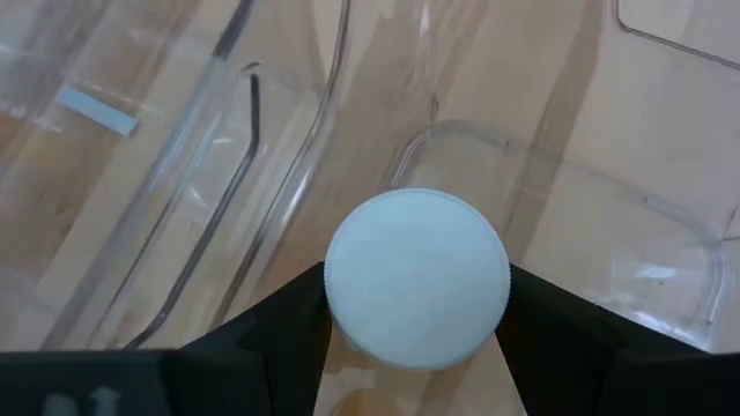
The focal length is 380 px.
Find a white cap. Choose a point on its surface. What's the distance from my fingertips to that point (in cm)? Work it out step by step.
Where the fingertips would meet: at (408, 277), depth ≈ 11.0 cm
White cap: at (417, 273), depth ≈ 8.8 cm
Forward = object depth - fingertip depth = 8.8 - 11.0 = -2.2 cm
Right of the fingertips ≈ 0.0 cm
Down from the fingertips ≈ -0.5 cm
Distance = √(forward² + right² + down²) = √((-2.2)² + 0.0² + (-0.5)²) = 2.3 cm
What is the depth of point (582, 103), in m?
0.17
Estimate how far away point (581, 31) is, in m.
0.17
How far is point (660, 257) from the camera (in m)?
0.16
